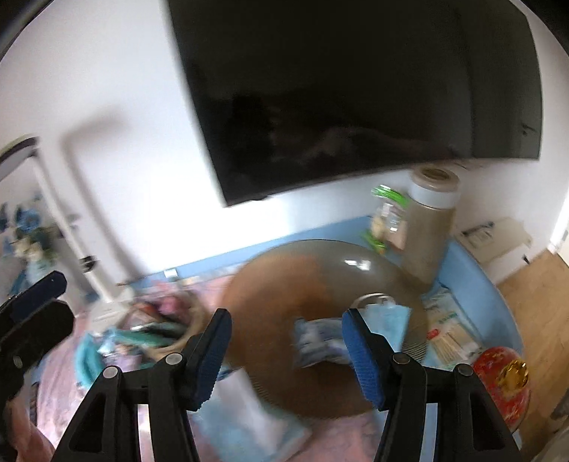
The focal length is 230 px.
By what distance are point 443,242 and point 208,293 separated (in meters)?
0.418

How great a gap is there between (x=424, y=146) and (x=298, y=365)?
36.6 cm

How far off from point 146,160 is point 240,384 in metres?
0.387

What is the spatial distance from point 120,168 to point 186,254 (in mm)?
259

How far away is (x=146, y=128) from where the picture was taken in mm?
311

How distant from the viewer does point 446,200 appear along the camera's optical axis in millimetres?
204

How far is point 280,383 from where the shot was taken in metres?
0.221

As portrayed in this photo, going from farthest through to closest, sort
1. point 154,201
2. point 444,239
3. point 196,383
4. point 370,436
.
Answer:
point 154,201, point 444,239, point 370,436, point 196,383

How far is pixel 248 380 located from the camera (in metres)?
0.161

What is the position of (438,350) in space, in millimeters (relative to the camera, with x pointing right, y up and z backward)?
(218, -162, -238)

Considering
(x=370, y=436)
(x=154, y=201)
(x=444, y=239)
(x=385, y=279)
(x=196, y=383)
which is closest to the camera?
(x=196, y=383)

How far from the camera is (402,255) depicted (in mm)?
321

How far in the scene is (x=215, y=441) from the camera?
0.161 meters

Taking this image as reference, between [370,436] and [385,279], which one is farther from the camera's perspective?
[385,279]

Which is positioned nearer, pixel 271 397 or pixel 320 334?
pixel 271 397

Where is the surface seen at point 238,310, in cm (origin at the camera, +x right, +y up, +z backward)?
(-6.3, -10.9, -30.0)

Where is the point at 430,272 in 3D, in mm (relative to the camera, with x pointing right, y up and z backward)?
(222, -59, -297)

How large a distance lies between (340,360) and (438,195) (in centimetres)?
22.1

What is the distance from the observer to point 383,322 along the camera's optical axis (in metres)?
0.237

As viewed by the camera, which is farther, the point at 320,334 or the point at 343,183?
the point at 343,183

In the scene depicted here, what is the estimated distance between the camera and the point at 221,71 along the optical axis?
0.670 feet

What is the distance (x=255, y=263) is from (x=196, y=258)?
0.248 m

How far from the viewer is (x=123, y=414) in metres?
0.042
